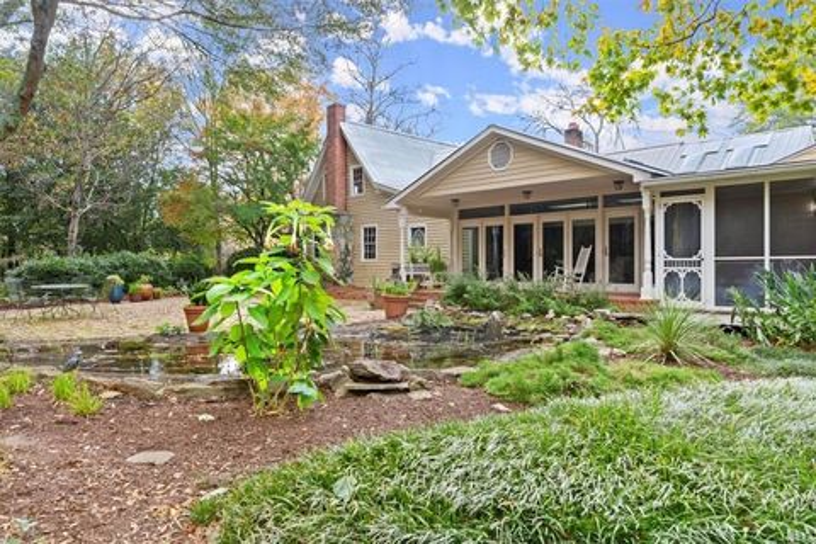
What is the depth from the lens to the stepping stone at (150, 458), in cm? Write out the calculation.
Opposite edges: (127, 457), (173, 457)
Real span across the view ≈ 26.7 cm
Span in the image = 173 - 127 = 46 px
Focal length ≈ 540 px
Distance = focal length · real span / span in the image = 540 · 26.7 / 46 = 313.4 cm
